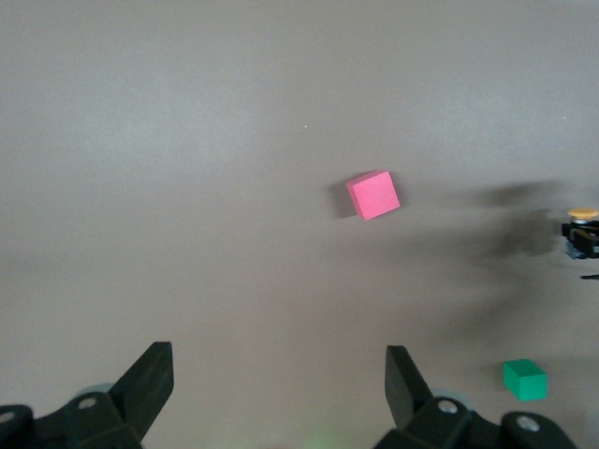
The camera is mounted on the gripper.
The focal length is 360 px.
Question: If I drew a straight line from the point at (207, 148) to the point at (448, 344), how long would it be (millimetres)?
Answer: My estimate is 561 millimetres.

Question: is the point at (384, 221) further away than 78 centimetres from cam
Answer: no

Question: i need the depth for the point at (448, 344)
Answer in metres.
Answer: Close to 0.678 metres.

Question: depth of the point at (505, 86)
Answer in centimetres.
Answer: Looks like 58.9 centimetres.

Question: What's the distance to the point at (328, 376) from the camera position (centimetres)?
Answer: Close to 68.2 centimetres.

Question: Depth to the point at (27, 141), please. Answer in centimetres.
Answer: Roughly 58.0 centimetres.

